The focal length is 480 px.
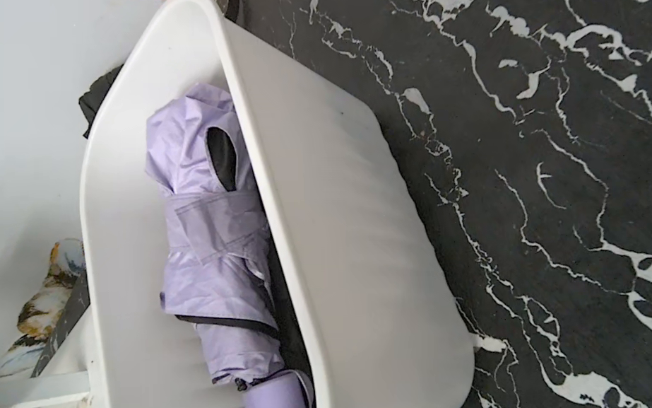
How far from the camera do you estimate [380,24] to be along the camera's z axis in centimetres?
34.6

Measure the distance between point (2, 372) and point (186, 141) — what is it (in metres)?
0.725

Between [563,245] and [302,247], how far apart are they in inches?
5.52

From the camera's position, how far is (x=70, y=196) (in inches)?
25.44

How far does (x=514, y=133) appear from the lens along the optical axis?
0.259 metres

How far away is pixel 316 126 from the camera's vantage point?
0.246 metres

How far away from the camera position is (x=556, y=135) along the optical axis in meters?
0.242

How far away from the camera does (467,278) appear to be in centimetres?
27.0

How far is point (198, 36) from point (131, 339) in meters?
0.167

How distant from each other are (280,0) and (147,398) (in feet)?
1.048

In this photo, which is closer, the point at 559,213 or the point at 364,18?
the point at 559,213

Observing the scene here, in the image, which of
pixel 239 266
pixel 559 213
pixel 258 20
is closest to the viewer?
pixel 559 213

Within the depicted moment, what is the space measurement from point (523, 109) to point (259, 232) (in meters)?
0.166

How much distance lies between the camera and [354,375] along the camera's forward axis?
171 mm

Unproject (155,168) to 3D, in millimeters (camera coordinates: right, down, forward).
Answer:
(-95, -18, 289)

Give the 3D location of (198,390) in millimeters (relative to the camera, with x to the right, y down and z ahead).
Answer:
(-75, 106, 296)

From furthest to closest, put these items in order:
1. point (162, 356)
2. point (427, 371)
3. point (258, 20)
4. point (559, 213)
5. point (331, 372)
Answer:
point (258, 20) → point (162, 356) → point (559, 213) → point (427, 371) → point (331, 372)

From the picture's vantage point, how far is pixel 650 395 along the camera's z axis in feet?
0.641

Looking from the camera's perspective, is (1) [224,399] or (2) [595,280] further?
(1) [224,399]

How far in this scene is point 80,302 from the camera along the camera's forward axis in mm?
682

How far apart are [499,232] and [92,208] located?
0.828 ft

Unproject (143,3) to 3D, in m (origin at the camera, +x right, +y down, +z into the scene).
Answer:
(-0.184, -0.192, 0.533)

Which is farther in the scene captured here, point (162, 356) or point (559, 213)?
point (162, 356)
